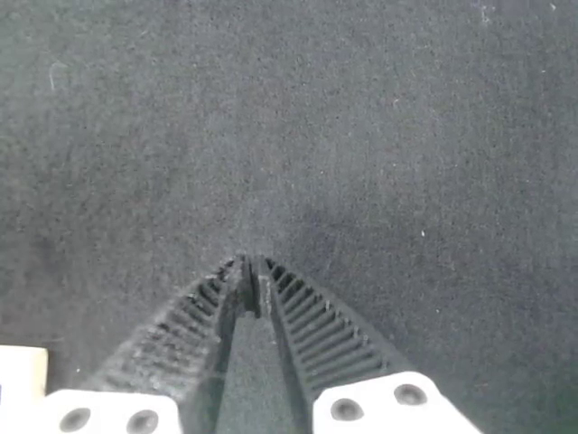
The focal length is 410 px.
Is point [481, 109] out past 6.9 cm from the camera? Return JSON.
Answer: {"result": true}
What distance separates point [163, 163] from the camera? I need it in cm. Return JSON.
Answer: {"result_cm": 15.0}
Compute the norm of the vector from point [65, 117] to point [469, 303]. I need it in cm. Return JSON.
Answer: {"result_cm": 16.2}
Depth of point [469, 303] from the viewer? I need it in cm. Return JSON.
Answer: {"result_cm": 14.8}
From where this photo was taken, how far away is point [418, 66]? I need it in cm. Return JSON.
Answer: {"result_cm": 15.5}
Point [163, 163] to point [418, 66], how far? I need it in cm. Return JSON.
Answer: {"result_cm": 10.2}
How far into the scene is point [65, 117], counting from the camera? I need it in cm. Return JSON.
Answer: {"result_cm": 15.1}
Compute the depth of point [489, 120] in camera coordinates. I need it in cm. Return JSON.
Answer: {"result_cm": 15.4}
